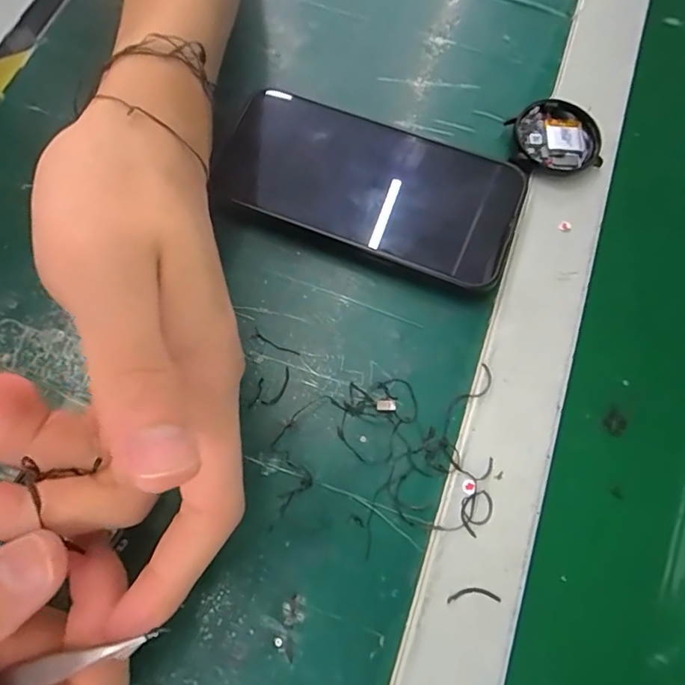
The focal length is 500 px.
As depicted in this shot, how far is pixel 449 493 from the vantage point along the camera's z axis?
0.210 metres

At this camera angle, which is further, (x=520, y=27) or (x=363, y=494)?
(x=520, y=27)

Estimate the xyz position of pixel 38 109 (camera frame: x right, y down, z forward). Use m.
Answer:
(-0.163, -0.125, 0.269)

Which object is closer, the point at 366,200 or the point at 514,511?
the point at 514,511

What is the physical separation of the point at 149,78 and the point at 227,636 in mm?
200

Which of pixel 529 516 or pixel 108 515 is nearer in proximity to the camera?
pixel 108 515

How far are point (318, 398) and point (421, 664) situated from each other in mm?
110

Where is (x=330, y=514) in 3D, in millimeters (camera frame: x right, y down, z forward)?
(-5, 71, 207)

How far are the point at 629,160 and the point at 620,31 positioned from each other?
6.43 inches

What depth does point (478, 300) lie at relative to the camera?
0.773 feet

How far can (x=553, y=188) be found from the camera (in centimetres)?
26.0

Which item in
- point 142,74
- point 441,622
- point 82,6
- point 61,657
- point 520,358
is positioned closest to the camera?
point 61,657

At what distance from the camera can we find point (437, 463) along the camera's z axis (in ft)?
0.700

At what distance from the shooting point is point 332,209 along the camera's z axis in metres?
0.238

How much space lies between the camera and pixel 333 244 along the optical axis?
239 mm

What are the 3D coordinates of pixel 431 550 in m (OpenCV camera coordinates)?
(0.036, 0.084, 0.203)

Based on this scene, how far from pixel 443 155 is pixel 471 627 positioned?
0.213m

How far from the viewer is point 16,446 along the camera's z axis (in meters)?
0.150

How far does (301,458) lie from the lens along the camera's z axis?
21.2cm

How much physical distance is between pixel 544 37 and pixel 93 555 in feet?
1.130

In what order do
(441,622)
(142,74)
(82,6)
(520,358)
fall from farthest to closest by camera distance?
(82,6), (520,358), (441,622), (142,74)

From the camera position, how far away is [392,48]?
0.974 ft

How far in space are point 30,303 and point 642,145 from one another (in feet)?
1.537
